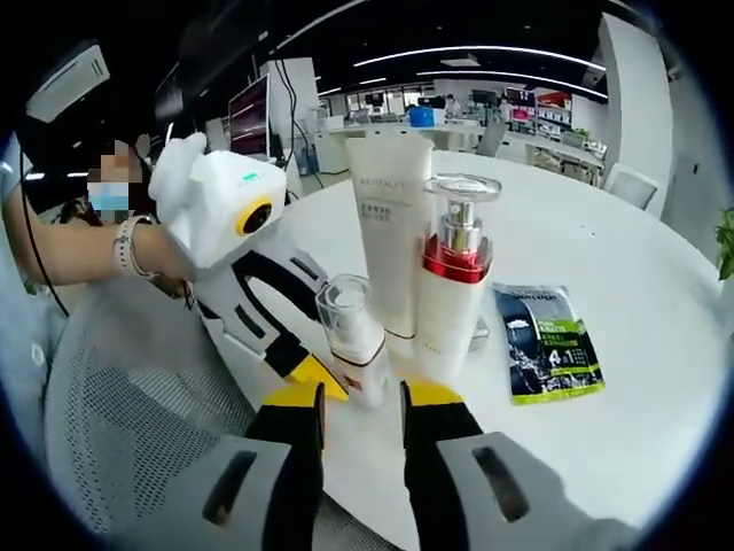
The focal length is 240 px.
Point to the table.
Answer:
(642, 436)

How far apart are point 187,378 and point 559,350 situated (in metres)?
0.399

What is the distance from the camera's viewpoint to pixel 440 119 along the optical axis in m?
2.467

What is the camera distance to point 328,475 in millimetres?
135

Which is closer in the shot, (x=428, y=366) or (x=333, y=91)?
(x=428, y=366)

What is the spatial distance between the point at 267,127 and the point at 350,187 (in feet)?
0.929

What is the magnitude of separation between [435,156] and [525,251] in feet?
2.376

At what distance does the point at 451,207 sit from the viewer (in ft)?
0.362

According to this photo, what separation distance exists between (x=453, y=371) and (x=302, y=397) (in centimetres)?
13.8

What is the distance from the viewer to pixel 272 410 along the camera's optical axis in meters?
0.075

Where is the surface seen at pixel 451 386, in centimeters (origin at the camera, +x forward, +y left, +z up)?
(18.5, -7.5, -9.6)

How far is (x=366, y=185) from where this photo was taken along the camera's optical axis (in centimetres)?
14.3

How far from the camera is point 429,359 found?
0.174 metres

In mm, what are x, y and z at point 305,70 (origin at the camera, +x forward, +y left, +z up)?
(3039, 1048, 3618)

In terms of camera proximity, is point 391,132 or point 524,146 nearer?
point 524,146

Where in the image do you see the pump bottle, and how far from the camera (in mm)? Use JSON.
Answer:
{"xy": [451, 287], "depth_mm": 125}

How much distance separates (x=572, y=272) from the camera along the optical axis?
264mm

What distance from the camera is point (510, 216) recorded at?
1.363 ft

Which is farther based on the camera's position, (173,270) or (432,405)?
(173,270)
